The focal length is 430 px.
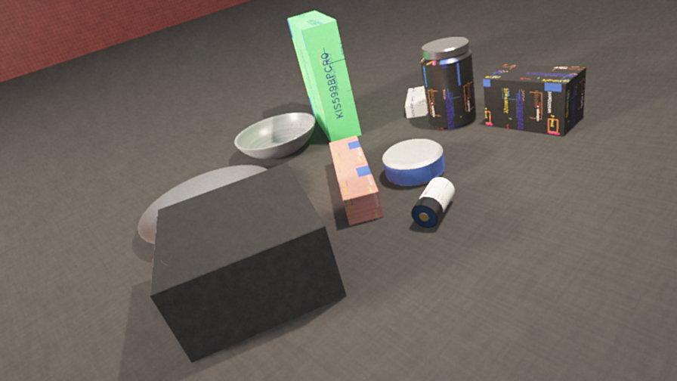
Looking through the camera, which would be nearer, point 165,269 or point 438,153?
point 165,269

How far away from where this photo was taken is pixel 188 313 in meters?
0.39

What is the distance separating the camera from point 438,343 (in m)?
0.37

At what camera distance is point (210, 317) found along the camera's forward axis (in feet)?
1.31

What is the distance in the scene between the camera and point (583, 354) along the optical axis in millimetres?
329

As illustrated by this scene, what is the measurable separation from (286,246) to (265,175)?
15.0 centimetres

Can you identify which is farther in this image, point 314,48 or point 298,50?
point 298,50

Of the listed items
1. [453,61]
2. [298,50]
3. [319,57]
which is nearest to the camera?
[453,61]

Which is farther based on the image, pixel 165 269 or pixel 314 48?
pixel 314 48

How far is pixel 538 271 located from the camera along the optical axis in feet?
1.35

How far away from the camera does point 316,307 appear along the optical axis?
1.425 ft

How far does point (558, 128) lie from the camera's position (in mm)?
610

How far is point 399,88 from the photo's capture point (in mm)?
954

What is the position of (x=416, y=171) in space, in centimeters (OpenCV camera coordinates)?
(10.5, -2.5, 57.4)

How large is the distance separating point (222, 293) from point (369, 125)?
1.652ft

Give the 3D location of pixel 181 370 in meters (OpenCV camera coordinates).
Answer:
(-0.150, 0.172, 0.410)

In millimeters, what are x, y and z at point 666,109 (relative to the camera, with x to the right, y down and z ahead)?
(469, -116, 610)

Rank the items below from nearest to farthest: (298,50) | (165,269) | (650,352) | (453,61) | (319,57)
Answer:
1. (650,352)
2. (165,269)
3. (453,61)
4. (319,57)
5. (298,50)

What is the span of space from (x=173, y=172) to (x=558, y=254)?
69.1 centimetres

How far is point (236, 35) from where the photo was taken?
2.28 m

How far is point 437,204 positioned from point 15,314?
0.56 meters

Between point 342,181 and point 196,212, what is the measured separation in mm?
192

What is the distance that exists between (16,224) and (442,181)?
2.577ft
